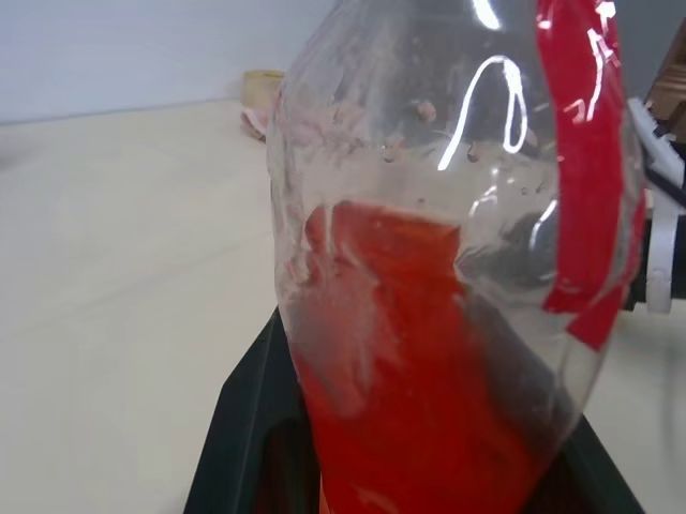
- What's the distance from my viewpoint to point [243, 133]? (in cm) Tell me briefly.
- The camera sees point [243, 133] at a depth of 57.4 cm.
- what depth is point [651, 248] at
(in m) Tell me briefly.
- Looking through the camera, point [651, 248] is about 0.227 m away.
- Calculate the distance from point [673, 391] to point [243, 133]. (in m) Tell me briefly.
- The segment joining point [673, 391] and point [243, 133] has a length of 0.528 m.
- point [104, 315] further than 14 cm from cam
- yes
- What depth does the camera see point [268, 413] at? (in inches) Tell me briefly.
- The estimated depth of point [268, 413] from the camera is 2.4 in.
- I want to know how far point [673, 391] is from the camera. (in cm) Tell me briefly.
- Point [673, 391] lies at roughly 25.0 cm from the camera.
